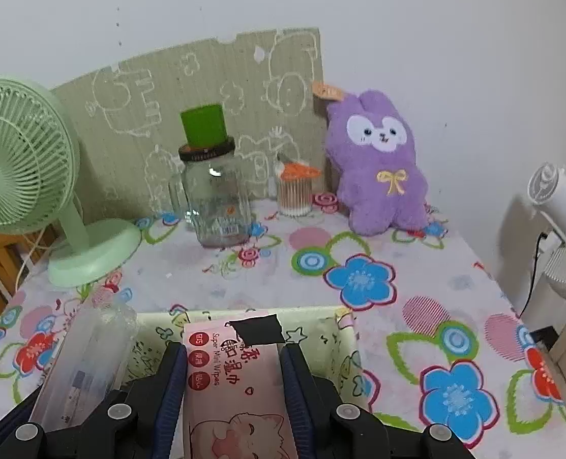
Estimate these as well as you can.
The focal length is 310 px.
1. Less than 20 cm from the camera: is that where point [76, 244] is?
no
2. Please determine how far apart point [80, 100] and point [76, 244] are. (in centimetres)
My estimate is 24.9 cm.
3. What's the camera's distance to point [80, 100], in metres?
Somewhere near 0.415 m.
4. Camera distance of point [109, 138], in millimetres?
It's 460 mm away.
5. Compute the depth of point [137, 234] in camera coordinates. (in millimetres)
Close to 464 mm.
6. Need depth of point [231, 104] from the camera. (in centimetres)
It's about 46.4 cm away.
